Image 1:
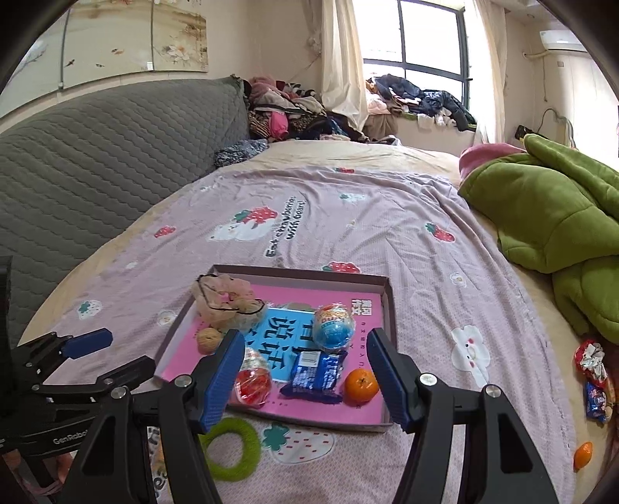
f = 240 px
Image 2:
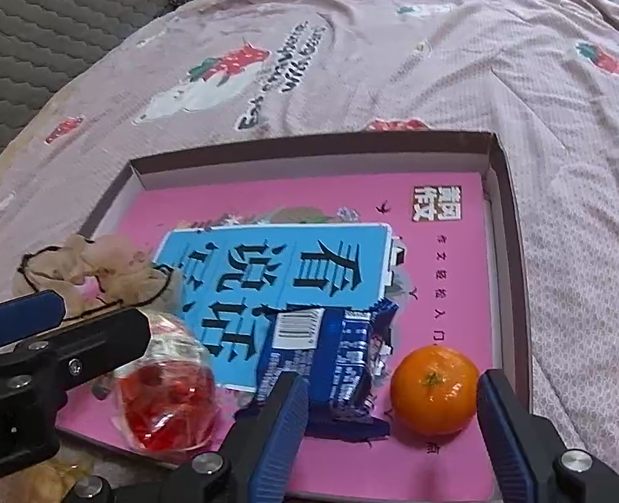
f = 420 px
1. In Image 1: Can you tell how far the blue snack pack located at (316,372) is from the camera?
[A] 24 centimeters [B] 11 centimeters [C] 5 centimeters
[A]
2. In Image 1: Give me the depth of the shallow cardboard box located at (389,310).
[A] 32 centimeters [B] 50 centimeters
[A]
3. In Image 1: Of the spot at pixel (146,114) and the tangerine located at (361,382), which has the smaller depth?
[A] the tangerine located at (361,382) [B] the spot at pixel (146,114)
[A]
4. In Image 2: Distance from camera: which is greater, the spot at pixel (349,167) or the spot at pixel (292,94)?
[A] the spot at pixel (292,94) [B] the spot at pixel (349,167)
[A]
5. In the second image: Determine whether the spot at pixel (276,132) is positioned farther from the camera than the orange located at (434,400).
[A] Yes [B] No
[A]
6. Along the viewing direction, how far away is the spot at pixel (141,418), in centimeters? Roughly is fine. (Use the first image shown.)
6 centimeters
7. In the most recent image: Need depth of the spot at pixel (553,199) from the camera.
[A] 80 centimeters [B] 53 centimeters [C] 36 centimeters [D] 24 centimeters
[D]
